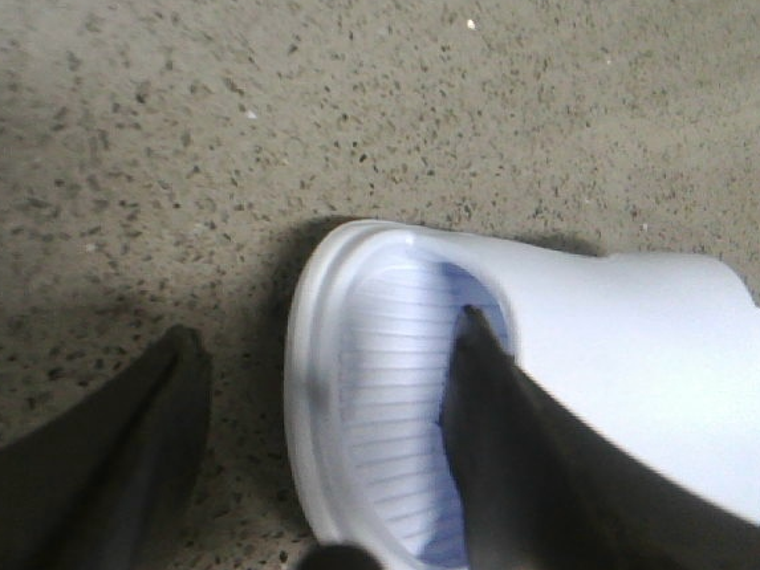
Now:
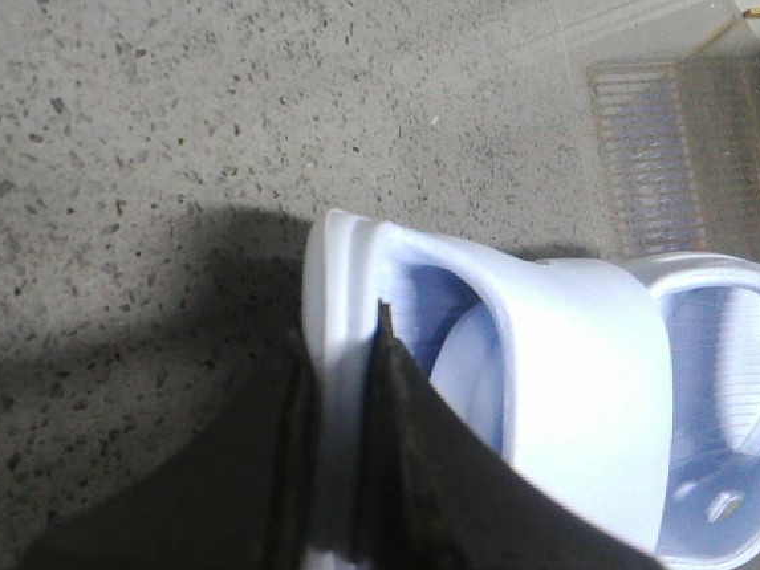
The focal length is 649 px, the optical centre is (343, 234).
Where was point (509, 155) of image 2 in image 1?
out of view
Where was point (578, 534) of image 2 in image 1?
on the gripper
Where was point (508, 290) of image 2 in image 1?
moved
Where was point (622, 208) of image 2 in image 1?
out of view
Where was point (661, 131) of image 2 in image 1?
out of view
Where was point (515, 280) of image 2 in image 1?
moved
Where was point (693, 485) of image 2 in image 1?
out of view
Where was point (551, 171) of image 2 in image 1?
out of view
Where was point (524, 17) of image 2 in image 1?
out of view
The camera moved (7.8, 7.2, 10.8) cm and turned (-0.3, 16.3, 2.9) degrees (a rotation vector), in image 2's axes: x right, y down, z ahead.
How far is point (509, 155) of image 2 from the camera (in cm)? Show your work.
Match in image 1: out of view, so can't triangulate
Estimated depth ~ 29.5 cm
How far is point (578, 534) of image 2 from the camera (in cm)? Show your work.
Match in image 1: it moves with the camera, so can't triangulate
Estimated depth ~ 6.5 cm
